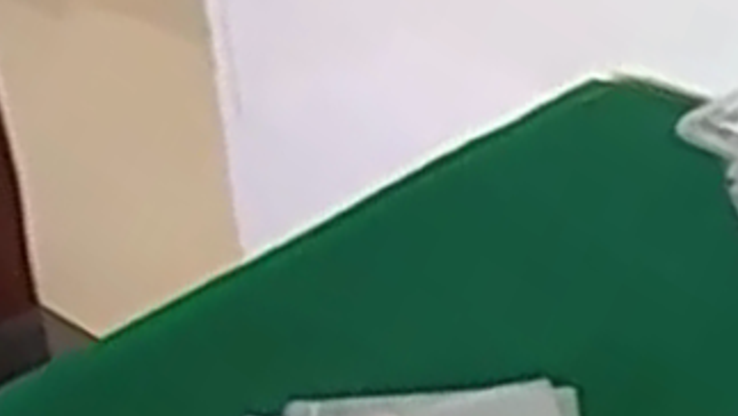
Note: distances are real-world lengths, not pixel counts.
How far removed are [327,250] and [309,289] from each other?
0.110ft

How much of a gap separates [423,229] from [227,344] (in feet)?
0.41

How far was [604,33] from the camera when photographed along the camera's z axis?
1.07m

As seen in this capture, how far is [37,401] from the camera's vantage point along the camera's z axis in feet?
2.48

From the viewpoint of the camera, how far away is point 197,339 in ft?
2.60

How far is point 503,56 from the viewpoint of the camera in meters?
1.12

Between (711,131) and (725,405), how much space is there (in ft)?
0.50

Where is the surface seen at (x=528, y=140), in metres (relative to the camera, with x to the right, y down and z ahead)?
(0.082, -0.035, 0.930)

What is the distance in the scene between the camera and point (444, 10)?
1132mm

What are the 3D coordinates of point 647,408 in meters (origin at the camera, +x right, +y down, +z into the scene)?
(0.111, 0.080, 0.718)

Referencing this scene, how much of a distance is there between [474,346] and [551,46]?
351 mm

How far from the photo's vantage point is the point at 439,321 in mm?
798

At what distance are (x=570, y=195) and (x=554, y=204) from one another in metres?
0.01

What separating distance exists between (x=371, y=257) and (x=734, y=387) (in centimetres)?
19.0

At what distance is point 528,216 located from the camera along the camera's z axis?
2.837 feet

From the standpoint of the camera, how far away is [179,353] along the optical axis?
782 mm

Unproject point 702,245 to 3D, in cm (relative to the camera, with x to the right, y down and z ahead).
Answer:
(15.4, 1.7, 82.9)

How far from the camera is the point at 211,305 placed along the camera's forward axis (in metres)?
0.81
